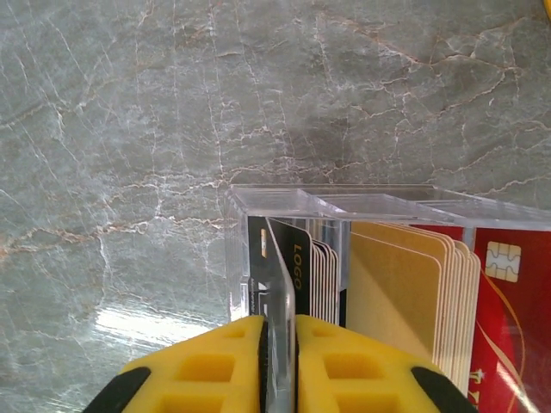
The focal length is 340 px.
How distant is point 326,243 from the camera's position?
0.10 meters

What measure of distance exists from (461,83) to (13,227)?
0.732ft

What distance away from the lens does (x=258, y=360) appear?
6.9 cm

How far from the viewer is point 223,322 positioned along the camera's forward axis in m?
0.17

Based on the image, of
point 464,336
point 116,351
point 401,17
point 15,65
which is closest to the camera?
point 464,336

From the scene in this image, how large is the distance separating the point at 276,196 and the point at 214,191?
29 millimetres

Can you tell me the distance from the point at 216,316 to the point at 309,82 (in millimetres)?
119

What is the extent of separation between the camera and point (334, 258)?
0.10 metres

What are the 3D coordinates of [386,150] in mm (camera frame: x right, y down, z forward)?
(47, -23, 145)

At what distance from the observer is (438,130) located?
141mm

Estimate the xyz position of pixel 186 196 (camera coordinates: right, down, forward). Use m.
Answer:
(-0.044, -0.003, 0.158)

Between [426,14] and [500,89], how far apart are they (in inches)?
1.70

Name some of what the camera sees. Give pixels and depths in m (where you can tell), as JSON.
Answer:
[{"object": "clear rack", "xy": [284, 196]}, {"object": "dark card", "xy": [297, 254], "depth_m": 0.103}]

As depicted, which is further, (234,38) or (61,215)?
(61,215)

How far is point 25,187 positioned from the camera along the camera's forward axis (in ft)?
0.55

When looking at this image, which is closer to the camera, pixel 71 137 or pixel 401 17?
pixel 401 17

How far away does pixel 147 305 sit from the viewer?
0.17 m

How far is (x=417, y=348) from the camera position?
9.4cm
